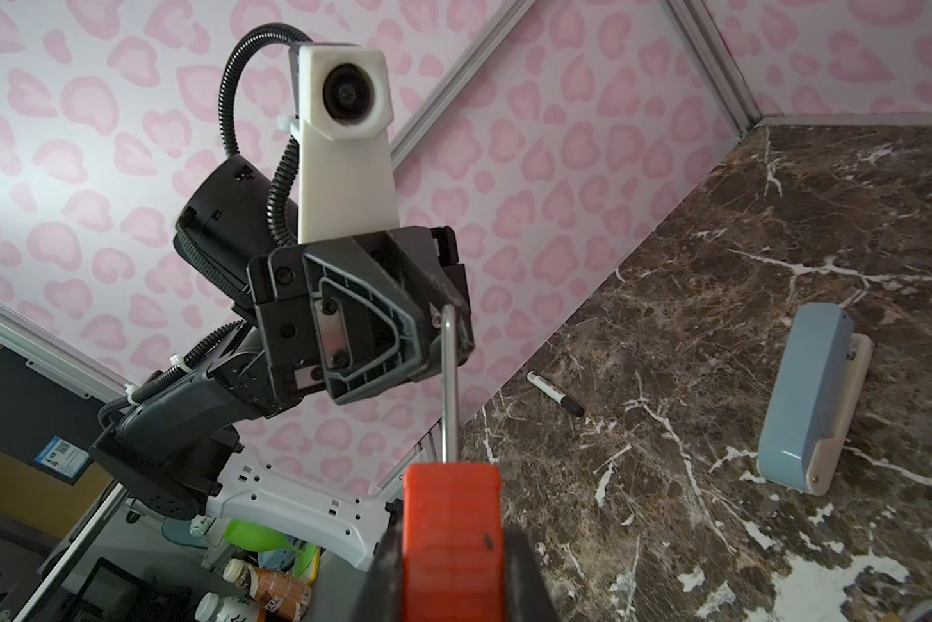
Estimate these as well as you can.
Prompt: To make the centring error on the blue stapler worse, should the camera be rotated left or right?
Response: Left.

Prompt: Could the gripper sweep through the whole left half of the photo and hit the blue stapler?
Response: No.

